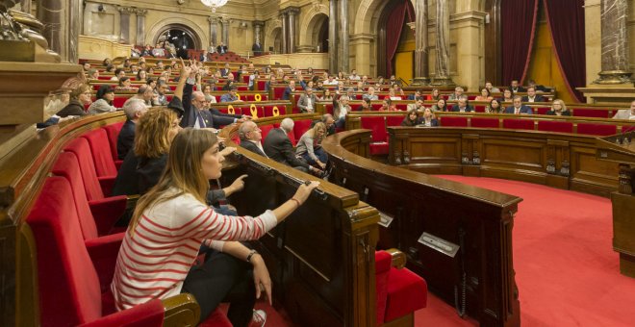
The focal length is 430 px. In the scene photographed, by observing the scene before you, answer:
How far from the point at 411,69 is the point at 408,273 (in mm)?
14916

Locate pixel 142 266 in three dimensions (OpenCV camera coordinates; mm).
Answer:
(-547, 324, 1347)

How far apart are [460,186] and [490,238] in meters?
0.36

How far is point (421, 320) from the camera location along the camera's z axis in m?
2.37

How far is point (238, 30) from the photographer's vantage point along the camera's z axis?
23703mm

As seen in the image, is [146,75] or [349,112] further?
[146,75]

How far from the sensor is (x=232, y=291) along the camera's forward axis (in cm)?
163

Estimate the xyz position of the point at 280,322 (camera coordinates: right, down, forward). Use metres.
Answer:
(-0.19, 0.82, 2.21)

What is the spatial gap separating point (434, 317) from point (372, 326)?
91 cm

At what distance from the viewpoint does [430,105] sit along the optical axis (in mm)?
8414

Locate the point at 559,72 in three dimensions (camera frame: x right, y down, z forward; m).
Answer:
(6.57, -2.47, 11.67)

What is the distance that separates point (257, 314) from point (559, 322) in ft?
5.49

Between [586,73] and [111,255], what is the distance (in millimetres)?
10888

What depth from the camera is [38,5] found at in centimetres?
641

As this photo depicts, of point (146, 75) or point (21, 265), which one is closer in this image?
point (21, 265)

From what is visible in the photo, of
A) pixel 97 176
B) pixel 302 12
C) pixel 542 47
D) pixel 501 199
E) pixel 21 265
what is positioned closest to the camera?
pixel 21 265

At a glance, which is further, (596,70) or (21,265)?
(596,70)

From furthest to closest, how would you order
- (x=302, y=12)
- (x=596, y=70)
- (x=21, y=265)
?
1. (x=302, y=12)
2. (x=596, y=70)
3. (x=21, y=265)

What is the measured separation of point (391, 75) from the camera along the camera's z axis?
54.6 feet

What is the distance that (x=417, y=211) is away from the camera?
268 centimetres

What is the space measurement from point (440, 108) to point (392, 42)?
924cm

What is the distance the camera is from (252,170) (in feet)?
8.16

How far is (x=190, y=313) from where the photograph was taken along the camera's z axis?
1.24 meters
